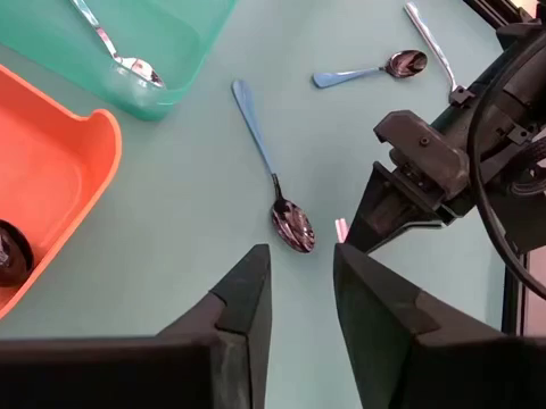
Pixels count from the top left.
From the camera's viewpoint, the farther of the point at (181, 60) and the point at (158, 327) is the point at (181, 60).
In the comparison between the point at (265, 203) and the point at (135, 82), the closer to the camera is the point at (135, 82).
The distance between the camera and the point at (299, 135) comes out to 0.36 metres.
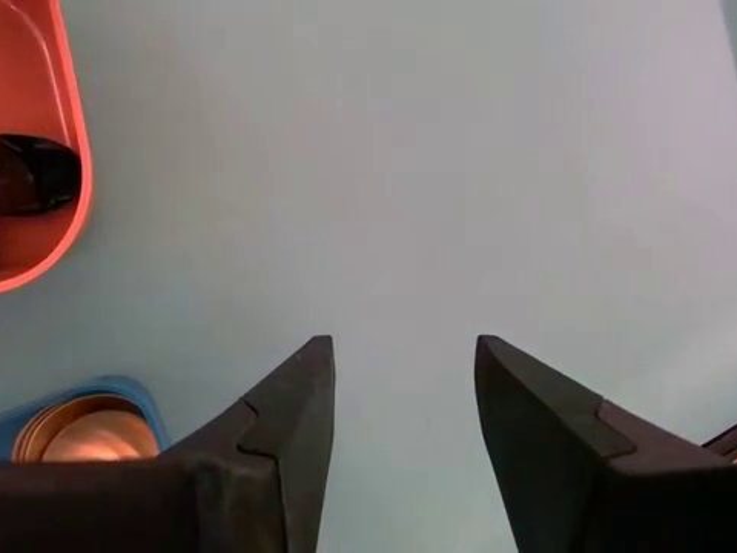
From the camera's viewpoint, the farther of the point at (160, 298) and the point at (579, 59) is the point at (579, 59).
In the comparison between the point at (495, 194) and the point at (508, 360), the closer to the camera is the point at (508, 360).
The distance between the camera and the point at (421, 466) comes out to 0.26 metres.
